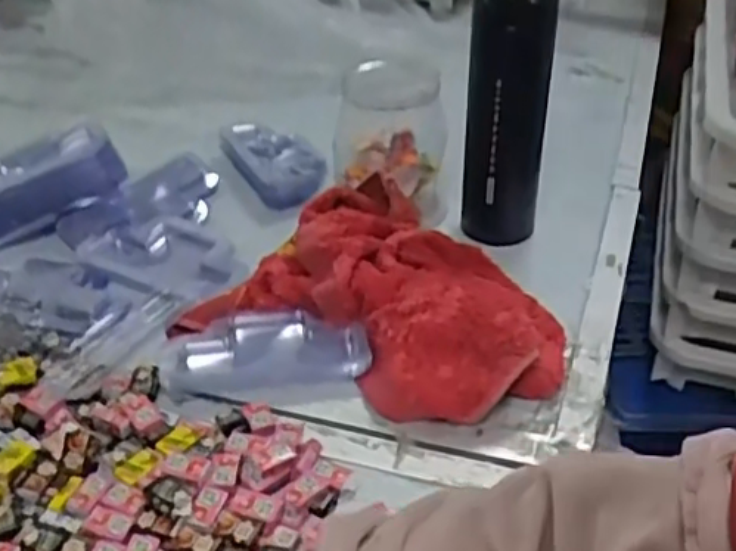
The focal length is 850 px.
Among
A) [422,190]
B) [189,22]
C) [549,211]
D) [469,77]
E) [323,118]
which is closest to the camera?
[469,77]

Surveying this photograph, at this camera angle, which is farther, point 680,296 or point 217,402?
point 680,296

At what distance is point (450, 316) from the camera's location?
562 mm

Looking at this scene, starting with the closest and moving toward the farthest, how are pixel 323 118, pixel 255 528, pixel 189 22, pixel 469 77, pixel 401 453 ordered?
pixel 255 528, pixel 401 453, pixel 469 77, pixel 323 118, pixel 189 22

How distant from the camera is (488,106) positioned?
0.64m

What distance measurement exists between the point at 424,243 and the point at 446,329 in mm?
122

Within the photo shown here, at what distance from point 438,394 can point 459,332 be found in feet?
0.14

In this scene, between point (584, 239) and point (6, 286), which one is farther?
point (584, 239)

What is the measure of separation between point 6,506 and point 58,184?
1.073 ft

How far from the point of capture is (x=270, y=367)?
59.9 cm

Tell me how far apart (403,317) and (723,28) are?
2.063 feet

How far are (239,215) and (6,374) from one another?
26.0cm

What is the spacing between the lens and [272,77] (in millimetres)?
998

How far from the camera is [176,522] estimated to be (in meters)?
0.47

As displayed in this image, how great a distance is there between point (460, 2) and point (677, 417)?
60.4 cm

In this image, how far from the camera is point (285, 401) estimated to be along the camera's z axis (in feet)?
1.88

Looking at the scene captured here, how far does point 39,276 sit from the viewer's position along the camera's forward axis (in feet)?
2.23

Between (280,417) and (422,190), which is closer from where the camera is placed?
(280,417)

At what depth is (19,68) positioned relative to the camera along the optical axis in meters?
1.05

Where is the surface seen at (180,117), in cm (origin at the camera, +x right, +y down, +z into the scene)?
(-19.7, -16.7, 90.4)

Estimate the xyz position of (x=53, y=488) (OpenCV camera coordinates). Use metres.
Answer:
(-0.182, 0.124, 0.501)

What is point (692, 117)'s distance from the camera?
0.98 metres

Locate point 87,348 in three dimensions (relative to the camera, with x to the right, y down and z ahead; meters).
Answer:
(-0.196, 0.051, 0.601)
